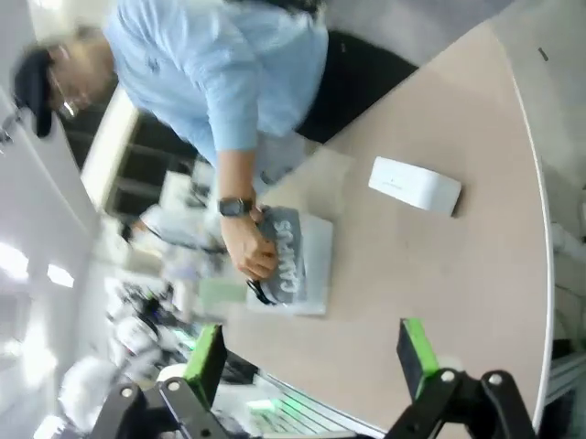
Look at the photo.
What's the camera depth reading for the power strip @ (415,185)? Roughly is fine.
0.4 m
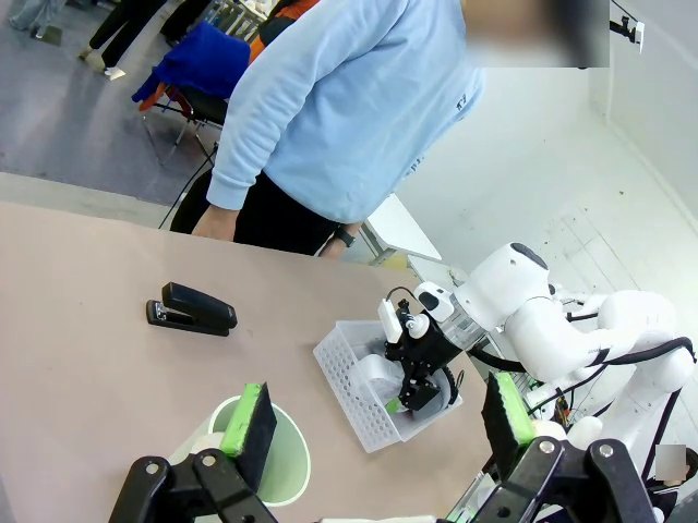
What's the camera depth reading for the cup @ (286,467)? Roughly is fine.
0.3 m
